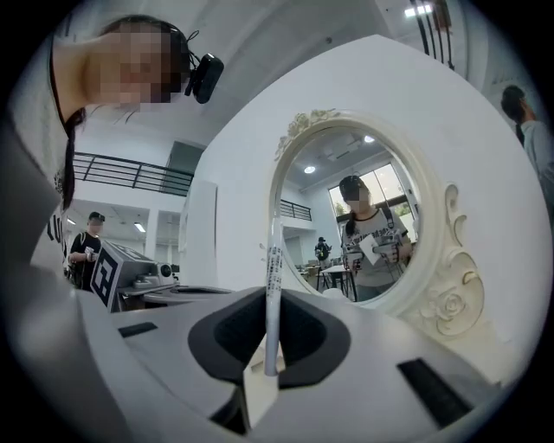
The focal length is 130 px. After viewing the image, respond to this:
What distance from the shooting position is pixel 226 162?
109.5 centimetres

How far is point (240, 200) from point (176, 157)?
426.2 centimetres

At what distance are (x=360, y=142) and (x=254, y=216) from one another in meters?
0.530

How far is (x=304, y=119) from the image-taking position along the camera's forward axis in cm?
40.0

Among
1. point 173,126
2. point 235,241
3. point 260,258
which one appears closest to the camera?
point 260,258

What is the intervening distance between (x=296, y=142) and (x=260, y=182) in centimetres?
28.1

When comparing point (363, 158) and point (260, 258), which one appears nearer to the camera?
point (363, 158)

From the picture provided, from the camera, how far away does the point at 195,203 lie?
104.7 centimetres

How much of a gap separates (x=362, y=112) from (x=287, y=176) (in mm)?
334

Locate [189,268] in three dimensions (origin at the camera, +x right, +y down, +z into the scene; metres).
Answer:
(-0.687, 0.370, 0.870)

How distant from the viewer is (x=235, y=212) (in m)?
0.801

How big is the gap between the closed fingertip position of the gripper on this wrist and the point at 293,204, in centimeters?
41.8

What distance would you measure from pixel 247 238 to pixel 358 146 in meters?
0.612

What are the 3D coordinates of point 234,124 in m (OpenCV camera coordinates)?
(-0.487, -1.087, 1.228)

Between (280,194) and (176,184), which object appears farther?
(176,184)

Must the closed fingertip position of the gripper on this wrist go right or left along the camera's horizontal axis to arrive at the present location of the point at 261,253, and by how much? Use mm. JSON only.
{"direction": "left", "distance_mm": 63}

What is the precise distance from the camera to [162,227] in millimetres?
2812

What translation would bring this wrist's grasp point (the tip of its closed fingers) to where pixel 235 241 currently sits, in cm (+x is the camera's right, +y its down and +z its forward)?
(-24.2, 7.1, 64.5)

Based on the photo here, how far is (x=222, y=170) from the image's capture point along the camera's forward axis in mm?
1127

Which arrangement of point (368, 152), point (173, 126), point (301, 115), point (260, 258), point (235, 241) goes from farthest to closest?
point (173, 126) → point (235, 241) → point (260, 258) → point (301, 115) → point (368, 152)

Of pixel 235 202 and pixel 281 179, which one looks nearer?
pixel 281 179

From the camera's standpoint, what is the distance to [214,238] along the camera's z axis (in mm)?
1026

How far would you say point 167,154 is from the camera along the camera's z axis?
3.059 m

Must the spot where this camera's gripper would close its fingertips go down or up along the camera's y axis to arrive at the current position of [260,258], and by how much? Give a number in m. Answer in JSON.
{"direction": "down", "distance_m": 0.113}

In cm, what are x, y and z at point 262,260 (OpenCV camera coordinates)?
(-6.5, 17.3, 55.0)

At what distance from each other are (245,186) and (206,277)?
0.773 m

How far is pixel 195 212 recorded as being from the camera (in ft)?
3.352
